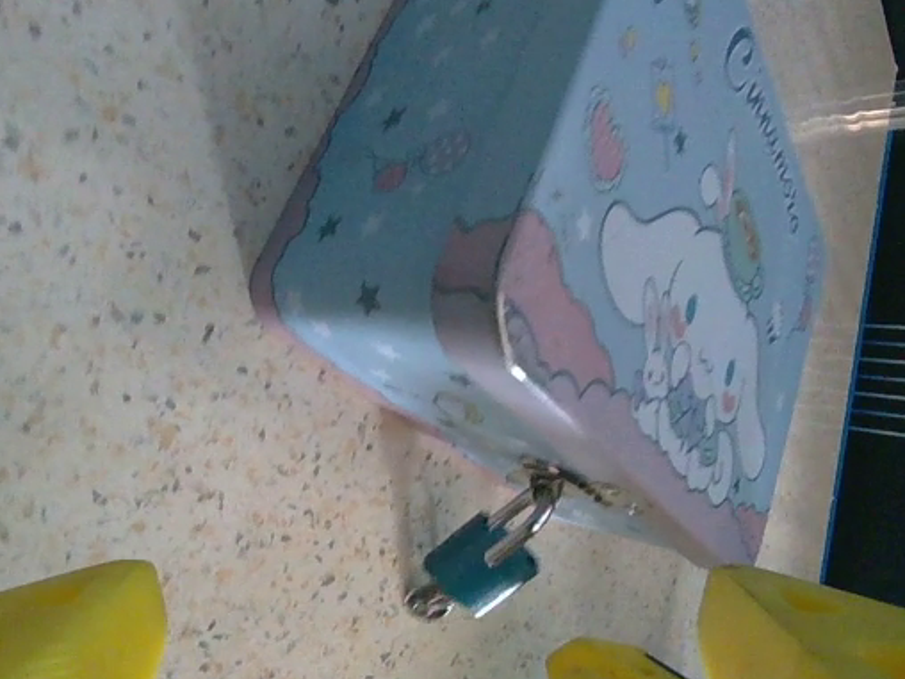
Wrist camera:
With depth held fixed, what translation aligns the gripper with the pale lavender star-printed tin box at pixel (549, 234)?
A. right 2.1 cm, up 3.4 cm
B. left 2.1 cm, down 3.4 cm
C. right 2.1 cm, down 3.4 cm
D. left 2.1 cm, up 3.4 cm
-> A
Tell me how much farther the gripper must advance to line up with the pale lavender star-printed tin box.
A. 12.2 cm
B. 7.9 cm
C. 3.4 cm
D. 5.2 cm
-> D
